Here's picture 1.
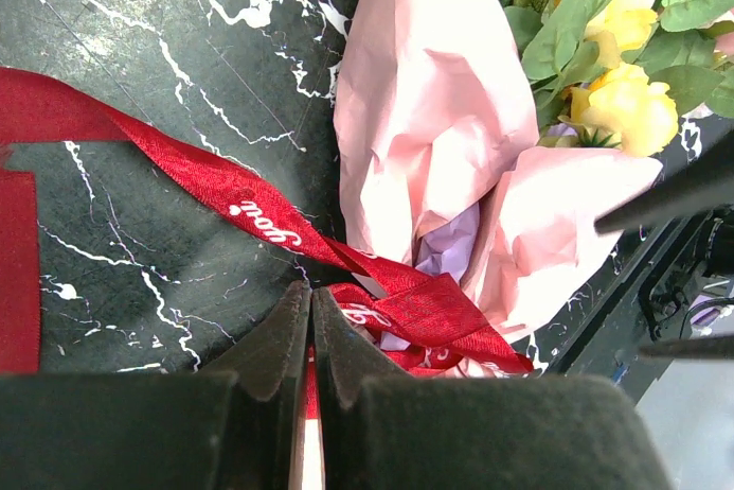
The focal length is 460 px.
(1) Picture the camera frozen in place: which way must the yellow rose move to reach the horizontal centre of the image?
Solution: Left
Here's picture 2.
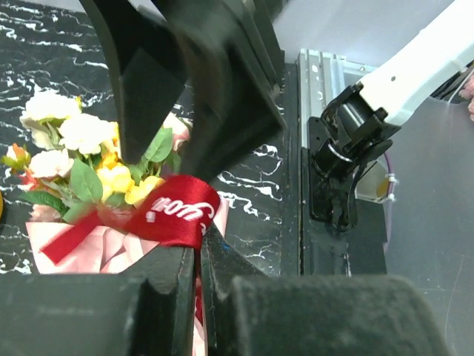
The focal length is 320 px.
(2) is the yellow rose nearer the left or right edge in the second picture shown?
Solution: Left
